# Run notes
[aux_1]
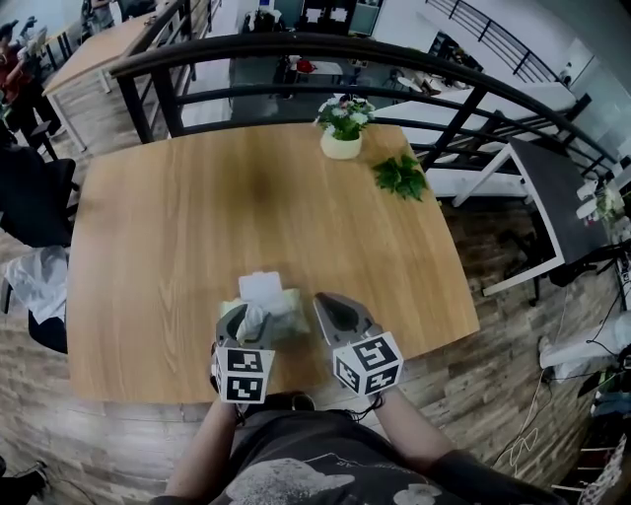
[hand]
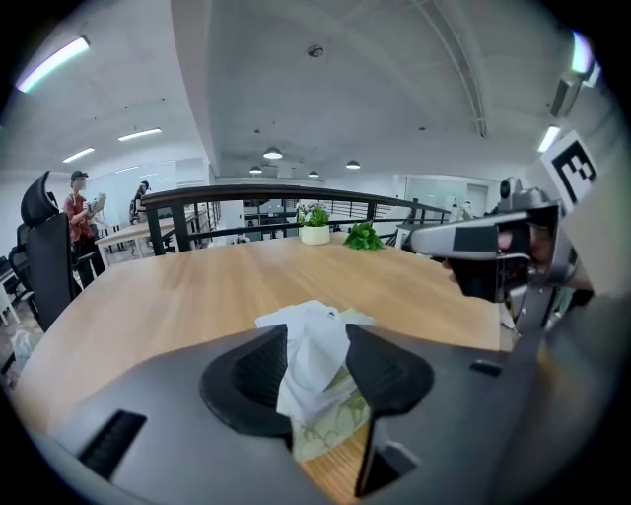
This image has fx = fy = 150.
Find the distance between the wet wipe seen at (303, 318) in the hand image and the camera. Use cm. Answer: 16 cm
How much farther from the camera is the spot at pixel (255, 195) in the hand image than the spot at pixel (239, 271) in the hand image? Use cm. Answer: 35 cm
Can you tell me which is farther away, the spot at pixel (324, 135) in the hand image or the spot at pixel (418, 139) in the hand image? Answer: The spot at pixel (324, 135) in the hand image
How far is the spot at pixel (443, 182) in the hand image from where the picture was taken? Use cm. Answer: 380 cm
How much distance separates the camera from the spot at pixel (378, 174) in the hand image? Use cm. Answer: 513 cm
